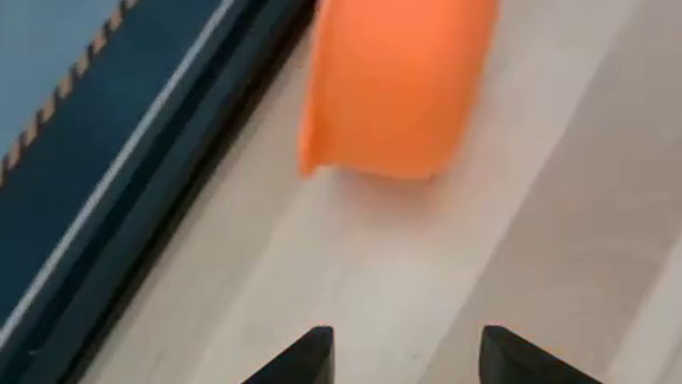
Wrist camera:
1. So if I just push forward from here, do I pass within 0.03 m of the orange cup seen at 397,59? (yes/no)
no
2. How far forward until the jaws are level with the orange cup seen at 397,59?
0.04 m
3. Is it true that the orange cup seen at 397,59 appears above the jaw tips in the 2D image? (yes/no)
yes
